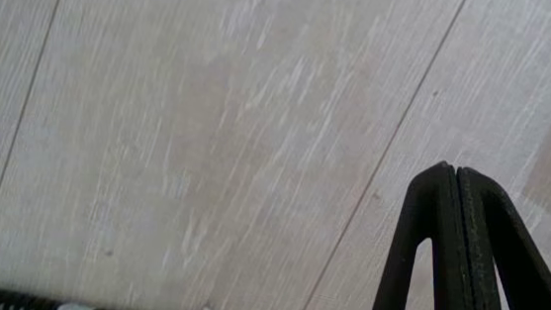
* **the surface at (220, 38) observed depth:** 36.4 cm
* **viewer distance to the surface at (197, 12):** 36.1 cm
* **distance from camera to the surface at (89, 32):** 36.9 cm
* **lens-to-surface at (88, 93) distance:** 38.0 cm
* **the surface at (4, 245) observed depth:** 41.3 cm
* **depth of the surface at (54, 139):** 38.9 cm
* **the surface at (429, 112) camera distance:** 36.4 cm
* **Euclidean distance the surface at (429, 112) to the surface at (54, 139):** 21.1 cm
